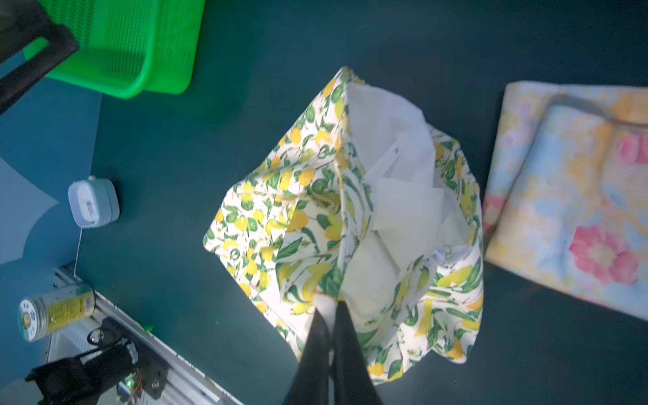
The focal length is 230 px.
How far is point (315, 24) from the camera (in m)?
0.34
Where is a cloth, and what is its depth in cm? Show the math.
Pixel: (565, 201)
Opposite edges: (565, 85), (565, 293)
Size in the image = 293 - 85 = 208 px
Actual size ≈ 19.0 cm
Distance = focal length * actual size / size in the image = 230 * 19.0 / 208 = 21.0 cm
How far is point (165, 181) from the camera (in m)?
0.45
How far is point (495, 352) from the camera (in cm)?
26.2
